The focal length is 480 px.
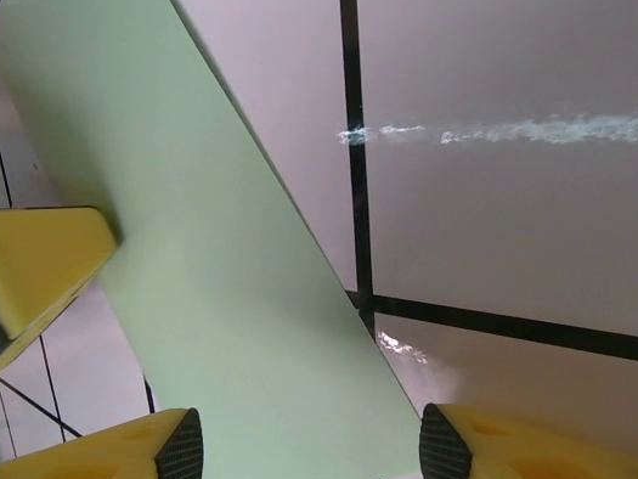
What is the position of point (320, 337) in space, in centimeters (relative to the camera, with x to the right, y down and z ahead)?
(0.0, 2.4, 11.5)

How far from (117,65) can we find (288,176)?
7.4 cm

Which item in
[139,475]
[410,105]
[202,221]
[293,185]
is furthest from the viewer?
[202,221]

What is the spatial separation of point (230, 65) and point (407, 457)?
0.327ft

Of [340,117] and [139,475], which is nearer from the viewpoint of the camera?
[139,475]

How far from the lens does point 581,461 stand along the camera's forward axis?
0.222 feet

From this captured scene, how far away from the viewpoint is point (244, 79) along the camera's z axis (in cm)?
11.3

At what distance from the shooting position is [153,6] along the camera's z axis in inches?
5.02

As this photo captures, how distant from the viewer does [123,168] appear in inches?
6.05

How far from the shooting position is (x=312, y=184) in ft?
0.351

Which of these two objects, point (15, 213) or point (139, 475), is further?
point (15, 213)

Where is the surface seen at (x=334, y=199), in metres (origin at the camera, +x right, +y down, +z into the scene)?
(0.003, -0.008, 0.104)

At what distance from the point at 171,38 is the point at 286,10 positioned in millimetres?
40

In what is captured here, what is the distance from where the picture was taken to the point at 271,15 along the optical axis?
10.4 cm

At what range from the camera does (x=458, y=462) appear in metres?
0.072

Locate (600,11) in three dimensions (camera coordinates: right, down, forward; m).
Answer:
(0.039, -0.032, 0.069)

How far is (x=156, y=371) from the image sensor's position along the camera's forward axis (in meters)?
0.169

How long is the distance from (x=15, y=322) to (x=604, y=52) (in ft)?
0.451

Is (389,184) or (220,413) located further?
(220,413)

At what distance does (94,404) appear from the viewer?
0.697 ft

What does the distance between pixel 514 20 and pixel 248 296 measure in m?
0.087

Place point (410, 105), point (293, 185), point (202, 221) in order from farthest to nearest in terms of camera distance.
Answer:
point (202, 221) → point (293, 185) → point (410, 105)

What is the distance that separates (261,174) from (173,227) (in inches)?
1.69
